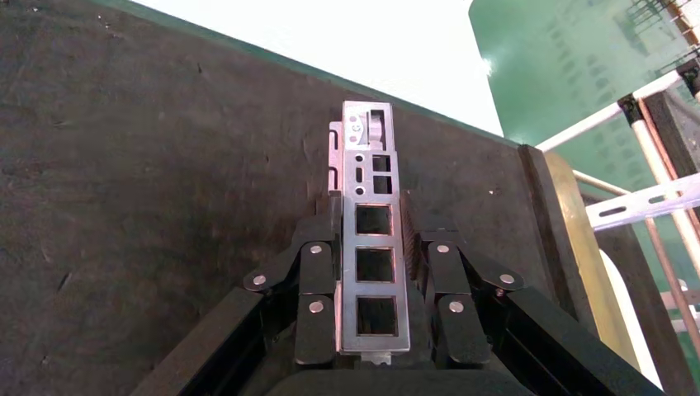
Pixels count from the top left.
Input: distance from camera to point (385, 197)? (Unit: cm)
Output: 17.2 centimetres
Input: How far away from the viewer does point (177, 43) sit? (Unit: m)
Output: 0.198 metres
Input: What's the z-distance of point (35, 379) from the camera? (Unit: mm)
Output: 127 millimetres
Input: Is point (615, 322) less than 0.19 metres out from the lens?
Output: no
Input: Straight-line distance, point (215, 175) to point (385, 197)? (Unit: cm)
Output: 8.7 centimetres
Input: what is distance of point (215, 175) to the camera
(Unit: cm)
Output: 18.3 centimetres
